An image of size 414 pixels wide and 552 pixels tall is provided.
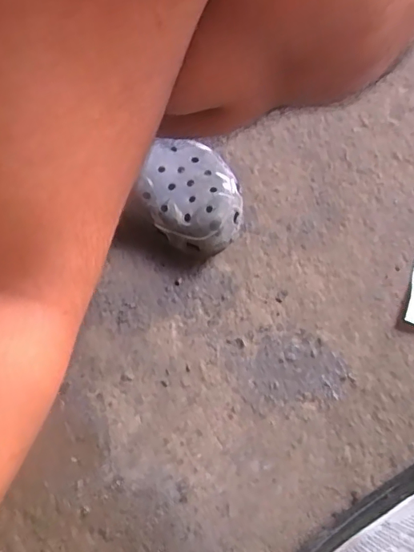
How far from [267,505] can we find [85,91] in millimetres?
429

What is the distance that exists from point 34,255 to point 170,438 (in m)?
0.344

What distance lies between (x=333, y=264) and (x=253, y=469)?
0.767 ft

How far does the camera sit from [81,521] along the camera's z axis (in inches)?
19.02

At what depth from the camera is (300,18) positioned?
0.187 metres

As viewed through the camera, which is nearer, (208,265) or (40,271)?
(40,271)

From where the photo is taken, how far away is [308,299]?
54.5cm

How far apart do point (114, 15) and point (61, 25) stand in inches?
0.67

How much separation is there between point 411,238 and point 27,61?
48.6 cm

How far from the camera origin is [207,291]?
55.2 centimetres

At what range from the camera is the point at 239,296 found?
1.800 ft

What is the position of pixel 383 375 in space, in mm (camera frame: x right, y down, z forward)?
(185, 104, 515)

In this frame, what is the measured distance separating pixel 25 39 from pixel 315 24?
0.101m

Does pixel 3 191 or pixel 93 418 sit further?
pixel 93 418

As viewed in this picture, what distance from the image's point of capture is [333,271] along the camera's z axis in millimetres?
551

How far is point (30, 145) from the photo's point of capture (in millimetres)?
185

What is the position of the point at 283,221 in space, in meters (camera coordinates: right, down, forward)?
(0.088, -0.061, 0.575)

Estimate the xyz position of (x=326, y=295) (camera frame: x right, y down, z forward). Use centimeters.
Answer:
(13.0, 2.2, 54.4)

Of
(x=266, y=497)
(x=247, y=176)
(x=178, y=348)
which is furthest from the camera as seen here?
(x=247, y=176)

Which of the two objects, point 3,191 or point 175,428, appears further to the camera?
point 175,428

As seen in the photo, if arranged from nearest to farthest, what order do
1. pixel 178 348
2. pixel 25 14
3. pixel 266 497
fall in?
pixel 25 14 < pixel 266 497 < pixel 178 348

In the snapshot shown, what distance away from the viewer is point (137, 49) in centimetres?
17.8

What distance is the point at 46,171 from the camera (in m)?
0.191
